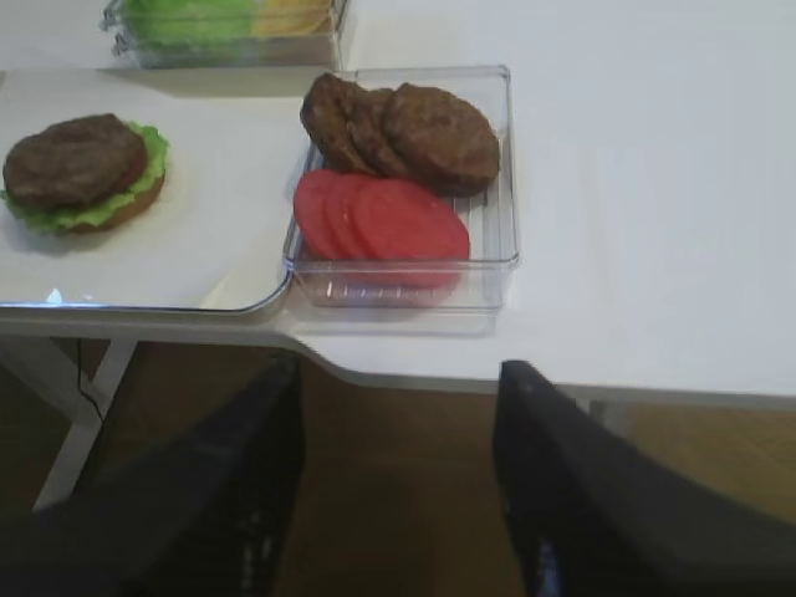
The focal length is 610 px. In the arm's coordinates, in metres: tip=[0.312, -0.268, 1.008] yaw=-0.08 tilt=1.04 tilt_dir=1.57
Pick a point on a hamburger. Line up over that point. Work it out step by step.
Hamburger: at (81, 171)
Going straight down, the gripper lands at: (455, 594)
Offset right in the image ~ -0.233 m
Offset up in the image ~ 0.253 m
Image right, in the arm's axes = (cos(yaw), sin(yaw)) = (cos(-0.08), sin(-0.08)) = (0.997, -0.080)
Image up, in the arm's axes = (-sin(yaw), cos(yaw)) = (0.080, 0.997)
Move = offset right * image right + offset up * image up = -0.233 * (0.997, -0.080) + 0.253 * (0.080, 0.997) = (-0.212, 0.271) m
New position = tip + move = (0.312, -0.268) + (-0.212, 0.271) = (0.100, 0.003) m
Distance to move = sqrt((-0.212)**2 + 0.271**2) = 0.344 m
Already lined up (within 0.02 m)? 0.344 >= 0.02, so no
